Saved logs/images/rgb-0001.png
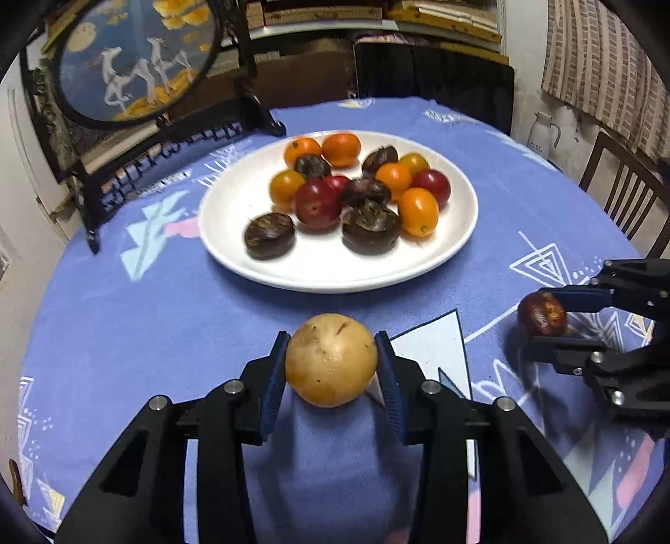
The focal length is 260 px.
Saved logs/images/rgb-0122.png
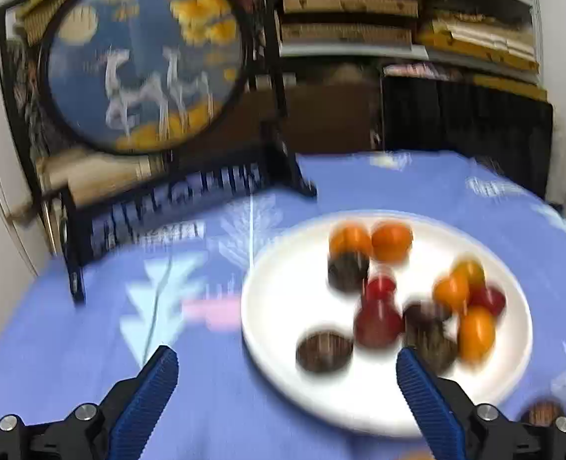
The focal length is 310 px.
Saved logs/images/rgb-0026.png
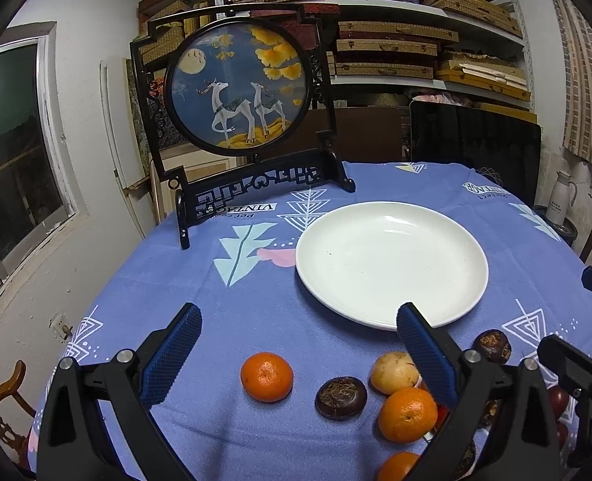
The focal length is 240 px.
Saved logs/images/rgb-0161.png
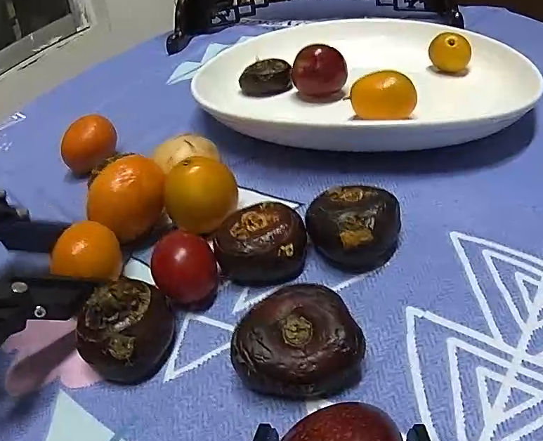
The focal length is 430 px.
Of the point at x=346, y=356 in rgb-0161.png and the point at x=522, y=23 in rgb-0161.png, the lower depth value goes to the point at x=346, y=356 in rgb-0161.png.
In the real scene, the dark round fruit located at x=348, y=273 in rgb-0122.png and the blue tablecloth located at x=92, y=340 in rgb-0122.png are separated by 0.26 meters, point to point.
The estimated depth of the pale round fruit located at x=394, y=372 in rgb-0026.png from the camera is 0.16 meters.
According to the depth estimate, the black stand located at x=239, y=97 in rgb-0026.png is 0.40 meters from the camera.
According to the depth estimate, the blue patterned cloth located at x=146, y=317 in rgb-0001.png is 0.18 meters from the camera.
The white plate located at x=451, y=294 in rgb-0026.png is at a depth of 0.24 meters.
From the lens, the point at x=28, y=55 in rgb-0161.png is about 1.22 meters away.
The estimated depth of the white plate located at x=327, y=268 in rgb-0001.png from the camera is 0.19 meters.
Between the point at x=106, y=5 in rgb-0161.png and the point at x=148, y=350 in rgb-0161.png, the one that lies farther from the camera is the point at x=106, y=5 in rgb-0161.png.
